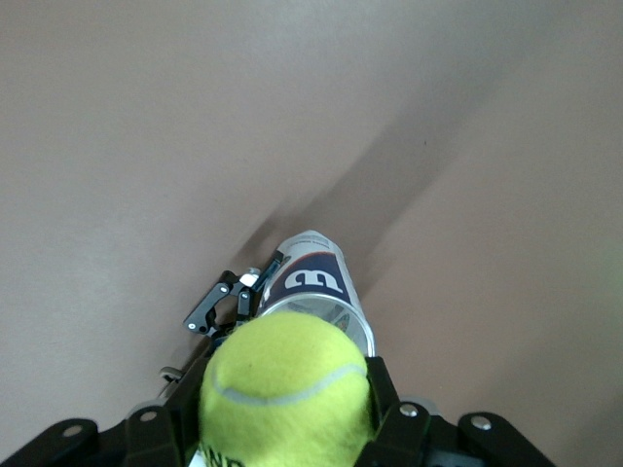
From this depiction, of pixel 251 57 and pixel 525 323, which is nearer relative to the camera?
pixel 251 57

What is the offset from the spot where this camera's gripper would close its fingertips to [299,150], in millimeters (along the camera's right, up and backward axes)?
(-4, 145, -217)

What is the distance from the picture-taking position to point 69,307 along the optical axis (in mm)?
413

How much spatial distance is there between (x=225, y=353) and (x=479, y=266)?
1.259ft

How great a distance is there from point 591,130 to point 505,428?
0.423 metres

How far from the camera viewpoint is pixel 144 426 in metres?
0.105

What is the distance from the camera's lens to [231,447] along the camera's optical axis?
0.361 feet

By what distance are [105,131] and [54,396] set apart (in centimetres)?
32.6

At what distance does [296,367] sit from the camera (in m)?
0.120

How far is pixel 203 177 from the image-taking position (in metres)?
0.381

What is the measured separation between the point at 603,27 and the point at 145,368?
2.006ft

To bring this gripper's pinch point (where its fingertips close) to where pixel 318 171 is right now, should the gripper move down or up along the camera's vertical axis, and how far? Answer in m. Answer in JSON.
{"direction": "up", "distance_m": 0.125}

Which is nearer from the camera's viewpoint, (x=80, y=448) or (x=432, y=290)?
(x=80, y=448)

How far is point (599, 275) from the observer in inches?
18.24

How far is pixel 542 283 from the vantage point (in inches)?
18.08

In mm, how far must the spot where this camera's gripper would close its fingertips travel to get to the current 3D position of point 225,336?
219

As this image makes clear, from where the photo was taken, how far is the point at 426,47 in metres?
0.361

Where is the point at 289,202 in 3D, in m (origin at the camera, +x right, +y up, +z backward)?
(-0.025, 0.034, -0.397)

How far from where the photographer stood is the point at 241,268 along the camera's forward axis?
16.38 inches

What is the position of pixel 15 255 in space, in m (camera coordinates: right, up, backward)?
(-0.311, -0.021, -0.388)

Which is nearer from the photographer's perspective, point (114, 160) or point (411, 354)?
point (114, 160)

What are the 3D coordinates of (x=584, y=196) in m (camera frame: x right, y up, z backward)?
(0.310, 0.045, -0.426)

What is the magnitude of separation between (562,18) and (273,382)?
1.436 feet

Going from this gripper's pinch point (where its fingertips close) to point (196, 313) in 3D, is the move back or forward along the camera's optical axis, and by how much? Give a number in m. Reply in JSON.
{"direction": "forward", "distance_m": 0.178}

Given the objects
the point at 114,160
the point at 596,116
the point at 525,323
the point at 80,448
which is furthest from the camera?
the point at 525,323

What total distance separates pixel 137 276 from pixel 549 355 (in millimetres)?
526

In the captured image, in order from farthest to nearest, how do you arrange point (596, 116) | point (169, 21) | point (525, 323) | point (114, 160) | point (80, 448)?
point (525, 323) → point (596, 116) → point (114, 160) → point (169, 21) → point (80, 448)
